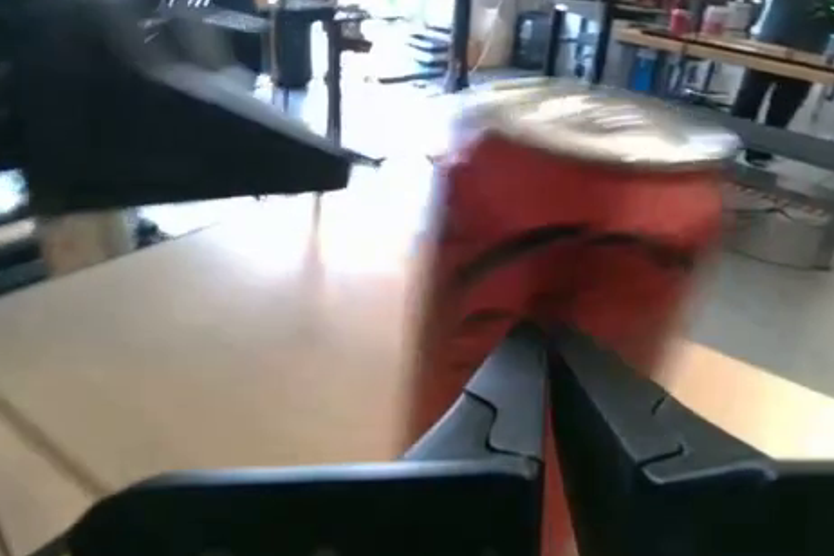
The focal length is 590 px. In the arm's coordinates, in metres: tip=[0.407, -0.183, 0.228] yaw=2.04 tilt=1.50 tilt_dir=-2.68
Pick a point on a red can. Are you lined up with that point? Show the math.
Red can: at (573, 260)
Where the gripper would land, going straight down: (560, 342)
Offset right in the image ≈ 0.000 m
Offset up in the image ≈ -0.001 m
Image right, in the arm's axes = (cos(yaw), sin(yaw)) = (cos(2.04), sin(2.04)) = (-0.452, 0.892)
Image up, in the arm's axes = (-sin(yaw), cos(yaw)) = (-0.892, -0.452)
Move = offset right × image right + offset up × image up = 0.000 × (-0.452, 0.892) + (-0.001) × (-0.892, -0.452) = (0.001, 0.000) m
New position = tip + move = (0.407, -0.183) + (0.001, 0.000) = (0.408, -0.183) m
Length of the move = √(0.001² + 0.000²) = 0.001 m
Lined up (within 0.02 m)? 0.001 < 0.02, so yes
